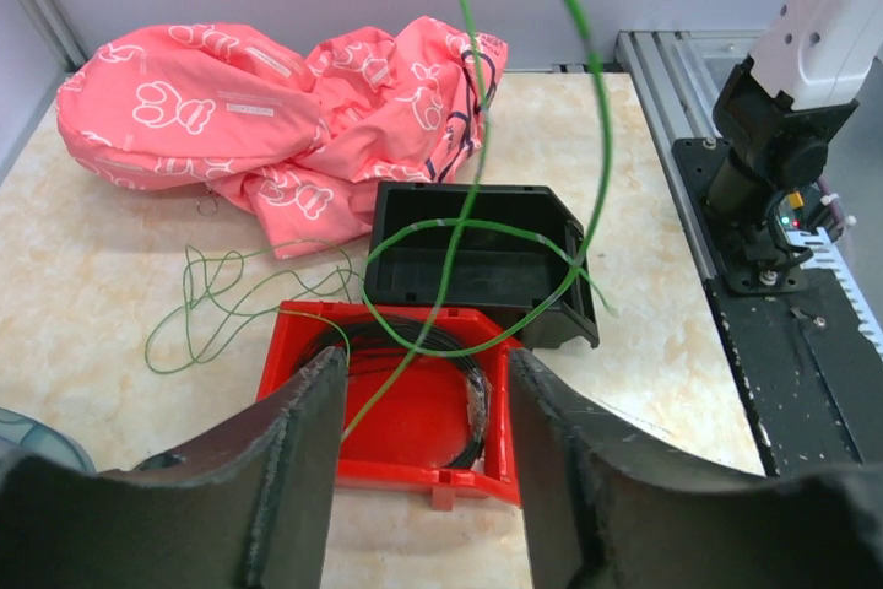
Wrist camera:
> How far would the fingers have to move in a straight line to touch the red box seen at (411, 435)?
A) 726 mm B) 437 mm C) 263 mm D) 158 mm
C
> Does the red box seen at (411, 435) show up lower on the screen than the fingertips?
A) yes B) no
A
